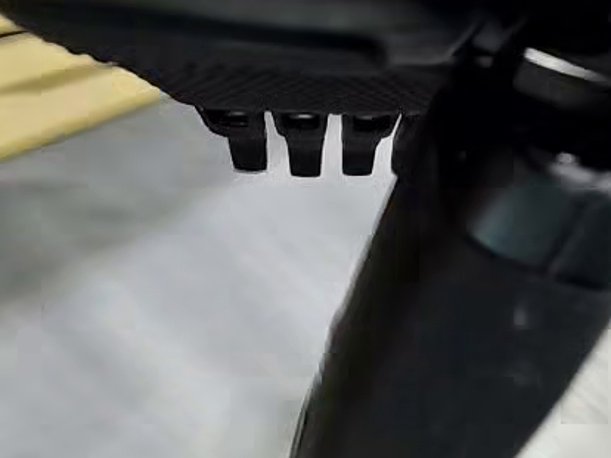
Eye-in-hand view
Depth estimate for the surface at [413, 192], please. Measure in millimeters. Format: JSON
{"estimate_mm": 68}
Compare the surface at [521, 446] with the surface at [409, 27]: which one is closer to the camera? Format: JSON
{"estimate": "surface at [409, 27]"}
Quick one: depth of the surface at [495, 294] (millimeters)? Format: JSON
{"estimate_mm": 63}
